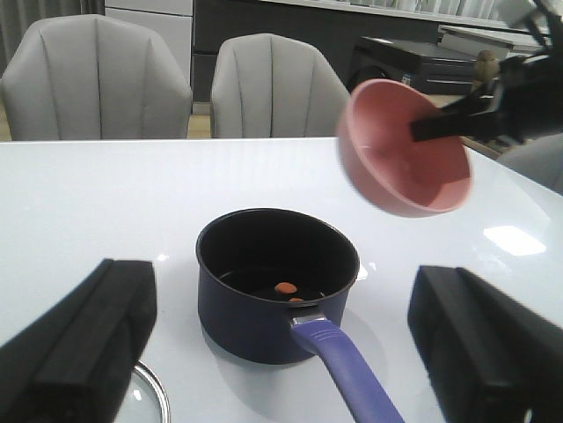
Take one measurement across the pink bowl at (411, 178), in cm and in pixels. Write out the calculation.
Real size ≈ 13.2 cm
Opposite edges: (355, 88), (442, 211)
Size in the image = √((442 − 355)² + (211 − 88)²) = 151 px
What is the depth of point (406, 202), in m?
0.345
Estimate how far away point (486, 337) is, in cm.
8.5
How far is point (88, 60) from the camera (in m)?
1.233
